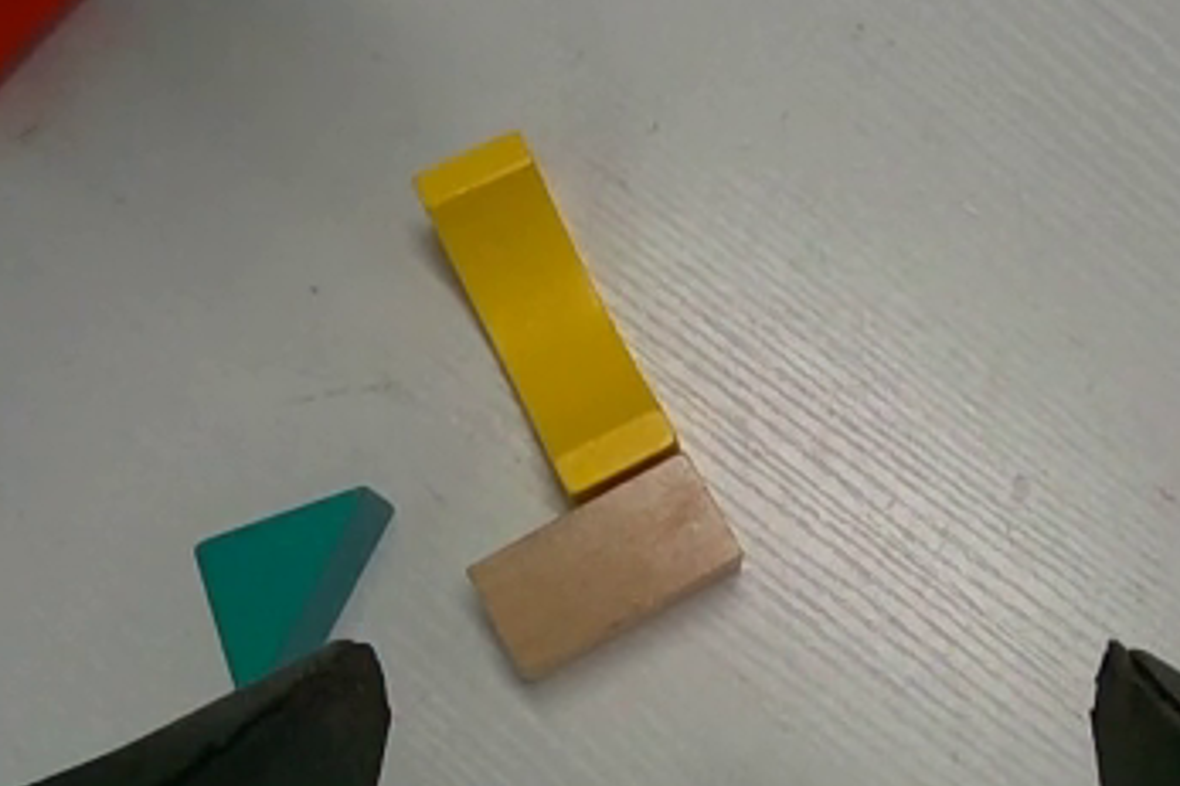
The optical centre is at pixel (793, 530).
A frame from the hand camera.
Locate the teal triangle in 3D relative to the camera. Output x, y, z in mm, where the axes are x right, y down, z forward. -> (-99, 9, 259)
